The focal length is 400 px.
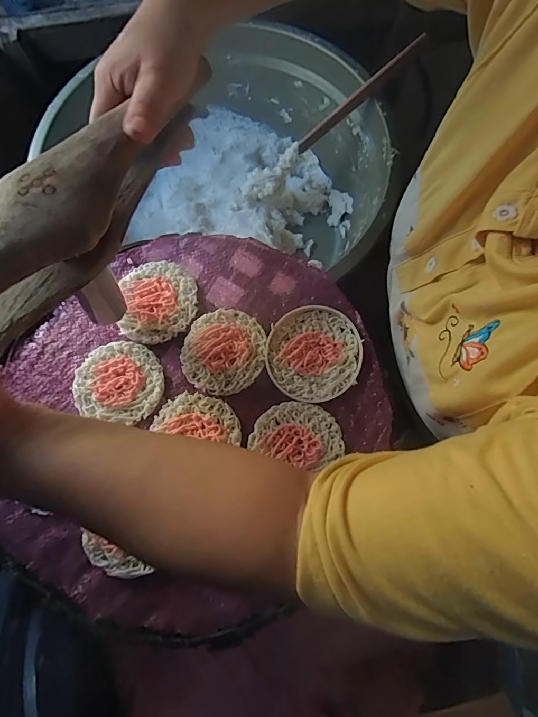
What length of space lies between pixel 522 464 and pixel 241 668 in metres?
0.39

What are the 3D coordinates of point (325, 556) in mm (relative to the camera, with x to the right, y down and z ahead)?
(27, 94, 189)

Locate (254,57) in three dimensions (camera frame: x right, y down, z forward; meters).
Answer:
(-0.019, -0.399, 0.525)

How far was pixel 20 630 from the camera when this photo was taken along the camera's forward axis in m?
0.34

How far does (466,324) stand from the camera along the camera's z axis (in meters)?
0.26

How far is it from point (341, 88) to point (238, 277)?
307 mm

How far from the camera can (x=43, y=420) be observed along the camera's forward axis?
0.23 meters

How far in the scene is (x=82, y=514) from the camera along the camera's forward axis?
0.695 feet

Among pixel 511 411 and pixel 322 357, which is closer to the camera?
pixel 511 411

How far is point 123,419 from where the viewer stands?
13.77 inches

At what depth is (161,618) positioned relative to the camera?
31.4 centimetres

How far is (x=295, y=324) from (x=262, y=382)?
0.06 metres

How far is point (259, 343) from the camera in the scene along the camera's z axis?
14.36 inches

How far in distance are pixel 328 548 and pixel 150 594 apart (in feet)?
0.68

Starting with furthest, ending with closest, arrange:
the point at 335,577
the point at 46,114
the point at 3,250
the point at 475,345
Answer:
1. the point at 46,114
2. the point at 475,345
3. the point at 3,250
4. the point at 335,577

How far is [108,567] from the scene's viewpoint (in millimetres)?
318

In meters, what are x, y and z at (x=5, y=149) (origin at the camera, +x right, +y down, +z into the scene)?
(-0.368, -0.292, 0.553)

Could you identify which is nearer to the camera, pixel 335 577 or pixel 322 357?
pixel 335 577

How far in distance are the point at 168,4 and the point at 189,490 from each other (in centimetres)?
29.8

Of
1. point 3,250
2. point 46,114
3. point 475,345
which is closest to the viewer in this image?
point 3,250

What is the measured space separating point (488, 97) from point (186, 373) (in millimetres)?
298

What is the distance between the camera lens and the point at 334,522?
18.9cm

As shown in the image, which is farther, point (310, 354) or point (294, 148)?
point (294, 148)
